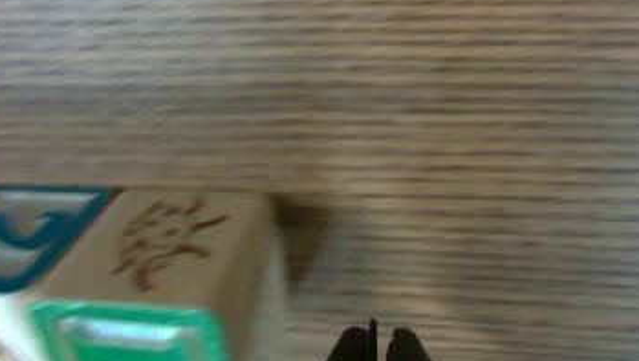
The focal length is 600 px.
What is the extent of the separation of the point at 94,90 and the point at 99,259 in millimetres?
31

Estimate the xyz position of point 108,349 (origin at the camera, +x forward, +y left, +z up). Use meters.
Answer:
(0.087, 0.029, -0.023)

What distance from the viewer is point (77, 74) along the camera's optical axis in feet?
0.345

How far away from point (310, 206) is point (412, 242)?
0.020 m

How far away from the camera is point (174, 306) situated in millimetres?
83

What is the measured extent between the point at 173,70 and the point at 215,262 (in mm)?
33

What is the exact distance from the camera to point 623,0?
3.15 inches

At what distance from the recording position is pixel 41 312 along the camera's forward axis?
8.6 centimetres

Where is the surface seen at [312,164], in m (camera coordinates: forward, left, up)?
(0.105, 0.001, 0.003)

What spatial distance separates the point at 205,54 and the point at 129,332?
0.044 meters

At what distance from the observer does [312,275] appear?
0.389 ft

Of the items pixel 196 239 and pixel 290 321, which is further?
pixel 290 321

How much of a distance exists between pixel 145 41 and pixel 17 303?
4.3 centimetres

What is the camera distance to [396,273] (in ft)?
0.375

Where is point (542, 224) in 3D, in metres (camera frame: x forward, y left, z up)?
(0.102, -0.039, -0.008)

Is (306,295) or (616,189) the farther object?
(306,295)

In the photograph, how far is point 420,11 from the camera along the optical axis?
8.7cm

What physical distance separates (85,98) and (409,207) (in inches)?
2.36

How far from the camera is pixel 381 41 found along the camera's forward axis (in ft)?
0.297

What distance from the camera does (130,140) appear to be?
11.0 cm
